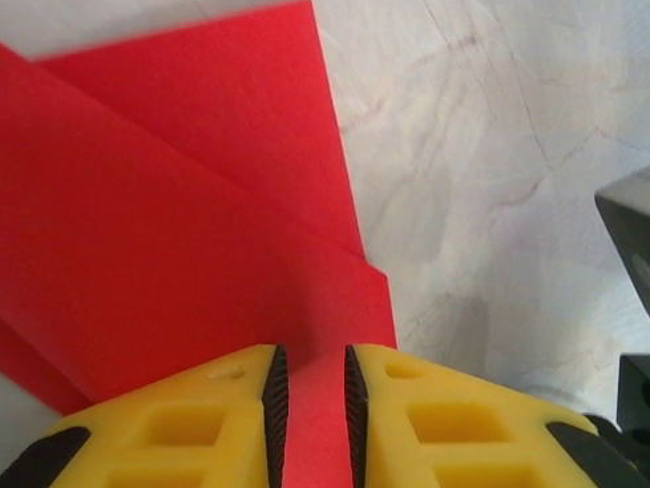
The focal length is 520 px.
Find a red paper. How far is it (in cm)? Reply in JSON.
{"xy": [138, 267], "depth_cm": 7.4}
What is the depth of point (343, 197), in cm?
10.2
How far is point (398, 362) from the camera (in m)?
0.081
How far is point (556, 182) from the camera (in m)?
0.163
